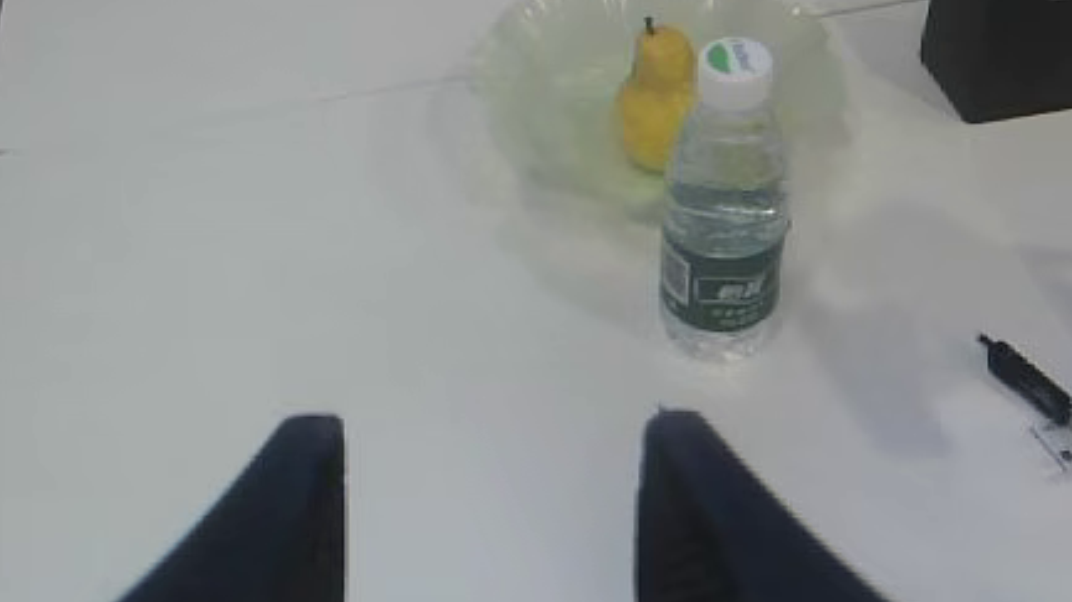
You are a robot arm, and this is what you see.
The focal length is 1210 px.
Across the image, toward the pen holder at (1013, 48), which way does the bottle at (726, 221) need to go? Left or right? Format: JSON

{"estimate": "right"}

To put the bottle at the pen holder at (1013, 48), which way in the frame must it move? Answer with up or down. Format: JSON

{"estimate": "up"}

is the bottle too wide for a gripper opening of 90 millimeters? Format: JSON

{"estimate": false}

